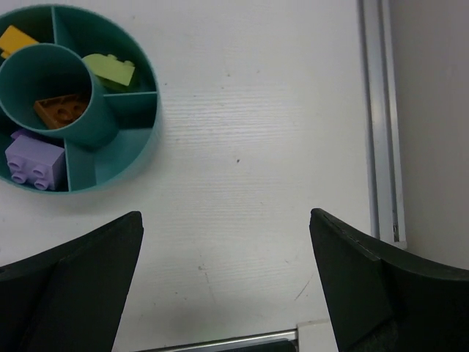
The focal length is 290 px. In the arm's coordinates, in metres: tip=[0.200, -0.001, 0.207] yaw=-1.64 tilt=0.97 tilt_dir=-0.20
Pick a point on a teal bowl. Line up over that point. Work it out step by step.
Teal bowl: at (106, 144)
Going straight down, the gripper lands at: (203, 209)
Error right in the picture: about -0.098 m
Error up in the picture: about 0.065 m
Picture right, in the arm's axes = (cos(yaw), sin(yaw)) = (cos(-1.64), sin(-1.64)) = (-0.069, -0.998)
Picture up, in the arm's axes = (-sin(yaw), cos(yaw)) = (0.998, -0.069)
Move = error right * picture right + error up * picture up = -0.098 * (-0.069, -0.998) + 0.065 * (0.998, -0.069) = (0.072, 0.093) m
New position = tip + move = (0.200, -0.001) + (0.072, 0.093) = (0.272, 0.092) m
Length of the move = sqrt(0.072^2 + 0.093^2) = 0.118 m
Lined up already (within 0.02 m)? 0.118 >= 0.02, so no
